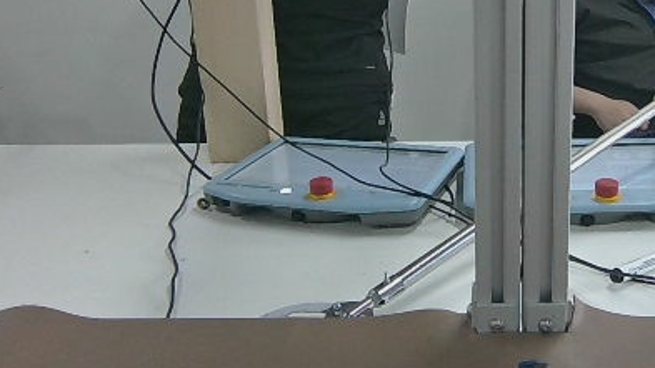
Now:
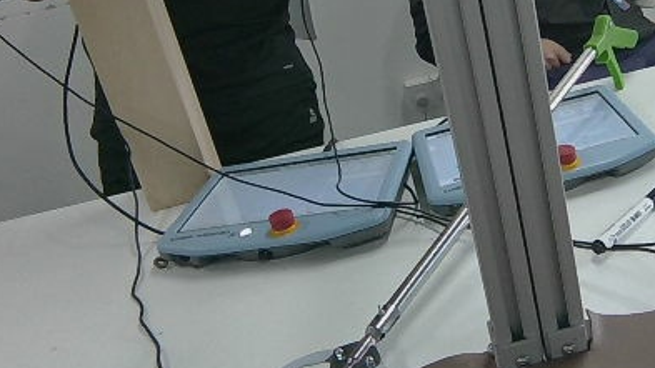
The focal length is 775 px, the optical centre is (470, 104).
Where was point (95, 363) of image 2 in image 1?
[118, 271]
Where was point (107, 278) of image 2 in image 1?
[152, 206]
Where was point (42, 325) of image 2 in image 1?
[83, 231]
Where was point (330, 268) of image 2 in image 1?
[354, 240]
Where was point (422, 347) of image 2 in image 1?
hidden
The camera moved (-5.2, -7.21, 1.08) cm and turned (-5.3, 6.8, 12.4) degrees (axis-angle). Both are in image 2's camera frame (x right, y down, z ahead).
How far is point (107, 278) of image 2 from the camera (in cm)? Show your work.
Same point in image 1: (152, 206)
Lens distortion: small
Corrected for the turn = (152, 206) rotated by (5.3, -6.8, -12.4) degrees = (68, 217)
Disparity in y = 217 - 278 = -61 px
Pixels from centre = 217 - 104 = 113 px
Depth = (focal length · move down - pixels from centre · move ahead) / disparity = (775 · (-7.21) - 113 · 1.08) / (-61) = (-5587.75 - 122.04) / (-61) = -5709.79 / (-61) = 93.6 cm
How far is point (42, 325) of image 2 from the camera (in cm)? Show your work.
Same point in image 1: (83, 231)
Lens distortion: small
Corrected for the turn = (83, 231) rotated by (5.3, -6.8, -12.4) degrees = (0, 259)
Disparity in y = 259 - 325 = -66 px
Pixels from centre = 259 - 104 = 155 px
Depth = (focal length · move down - pixels from centre · move ahead) / disparity = (775 · (-7.21) - 155 · 1.08) / (-66) = (-5587.75 - 167.4) / (-66) = -5755.15 / (-66) = 87.2 cm
